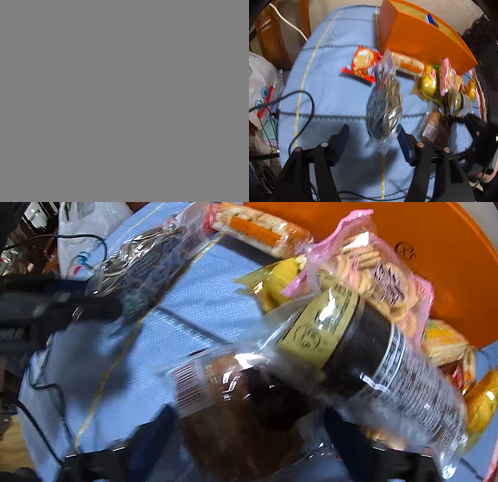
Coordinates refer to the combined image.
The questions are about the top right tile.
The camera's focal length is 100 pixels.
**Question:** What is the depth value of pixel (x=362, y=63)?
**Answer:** Approximately 0.158 m

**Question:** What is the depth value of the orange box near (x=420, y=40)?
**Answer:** Approximately 0.148 m

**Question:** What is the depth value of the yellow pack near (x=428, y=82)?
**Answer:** Approximately 0.168 m

